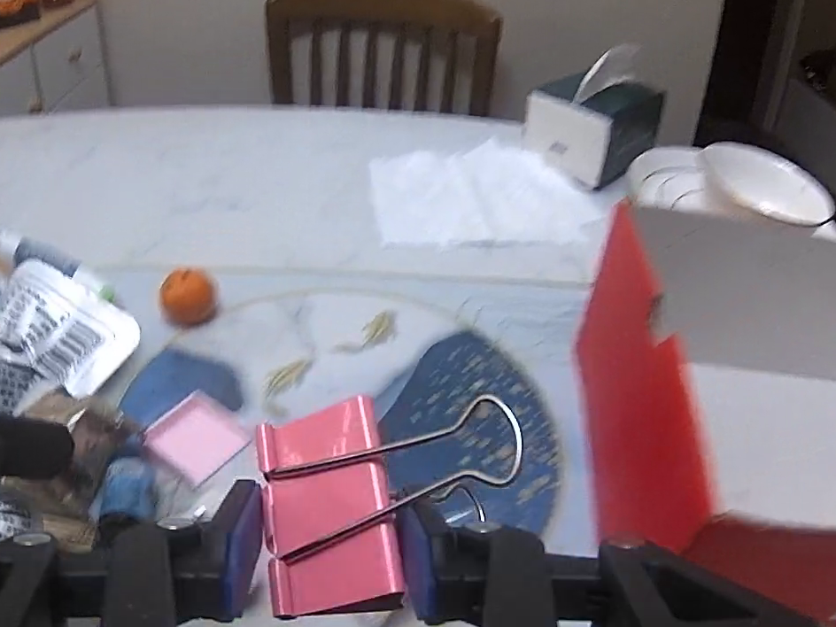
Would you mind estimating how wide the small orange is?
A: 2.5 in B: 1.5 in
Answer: B: 1.5 in
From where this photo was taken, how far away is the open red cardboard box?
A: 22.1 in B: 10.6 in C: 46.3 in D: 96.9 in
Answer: B: 10.6 in
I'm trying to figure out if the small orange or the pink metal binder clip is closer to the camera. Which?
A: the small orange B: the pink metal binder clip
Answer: B: the pink metal binder clip
